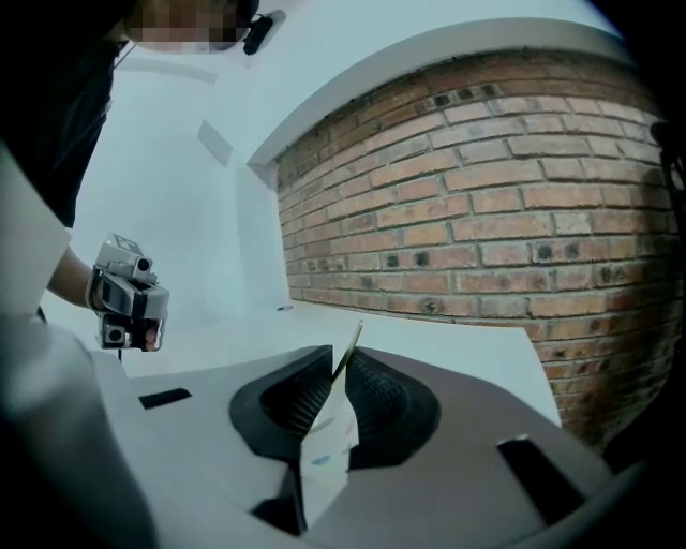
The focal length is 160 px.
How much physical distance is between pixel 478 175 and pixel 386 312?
425 millimetres

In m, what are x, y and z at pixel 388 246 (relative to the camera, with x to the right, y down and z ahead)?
(0.128, -0.066, 0.430)

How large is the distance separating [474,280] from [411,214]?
0.219 meters

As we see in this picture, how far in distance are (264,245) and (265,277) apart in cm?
14.3

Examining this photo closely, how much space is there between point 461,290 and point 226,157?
3.459ft

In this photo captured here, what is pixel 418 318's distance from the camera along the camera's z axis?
40.4 centimetres

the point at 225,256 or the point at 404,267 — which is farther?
the point at 225,256

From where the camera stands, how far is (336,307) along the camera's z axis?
0.575 m

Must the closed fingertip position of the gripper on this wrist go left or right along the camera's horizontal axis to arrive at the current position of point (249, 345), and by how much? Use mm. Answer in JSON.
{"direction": "left", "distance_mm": 219}

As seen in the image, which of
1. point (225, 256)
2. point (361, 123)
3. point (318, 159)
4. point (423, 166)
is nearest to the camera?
point (423, 166)

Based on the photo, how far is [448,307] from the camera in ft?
1.159

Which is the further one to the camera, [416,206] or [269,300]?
[269,300]

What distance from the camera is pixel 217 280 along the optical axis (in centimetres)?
61.0

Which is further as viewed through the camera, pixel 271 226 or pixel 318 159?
pixel 271 226

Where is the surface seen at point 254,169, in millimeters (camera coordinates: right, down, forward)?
(-405, -470, 636)

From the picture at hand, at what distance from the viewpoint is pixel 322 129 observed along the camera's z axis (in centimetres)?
50.2

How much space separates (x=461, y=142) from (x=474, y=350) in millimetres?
452

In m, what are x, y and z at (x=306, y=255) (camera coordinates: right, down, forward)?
(-0.141, -0.058, 0.637)

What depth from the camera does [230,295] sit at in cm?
63.7

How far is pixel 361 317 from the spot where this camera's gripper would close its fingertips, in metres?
0.367

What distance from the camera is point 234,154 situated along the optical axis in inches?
22.32

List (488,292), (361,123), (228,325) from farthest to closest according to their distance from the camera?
(228,325) > (361,123) > (488,292)

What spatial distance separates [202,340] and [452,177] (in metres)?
0.794

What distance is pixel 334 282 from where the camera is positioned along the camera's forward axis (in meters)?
0.564

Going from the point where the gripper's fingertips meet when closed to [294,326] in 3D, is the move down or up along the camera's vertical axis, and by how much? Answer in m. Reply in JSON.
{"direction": "down", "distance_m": 0.110}

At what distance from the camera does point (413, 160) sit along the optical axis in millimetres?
351

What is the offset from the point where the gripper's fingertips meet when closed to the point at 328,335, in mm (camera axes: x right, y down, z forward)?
(-24, 105, 273)
